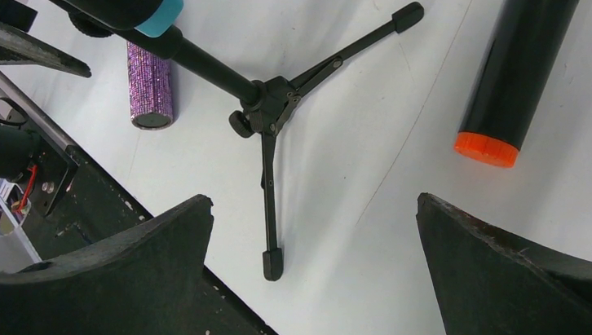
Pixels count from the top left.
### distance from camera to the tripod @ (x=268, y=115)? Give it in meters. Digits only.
0.25

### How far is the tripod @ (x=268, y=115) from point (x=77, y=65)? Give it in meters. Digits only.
0.13

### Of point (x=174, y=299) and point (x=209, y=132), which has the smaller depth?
point (x=174, y=299)

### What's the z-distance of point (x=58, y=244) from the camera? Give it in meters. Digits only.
0.39

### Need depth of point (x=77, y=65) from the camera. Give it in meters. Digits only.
0.14

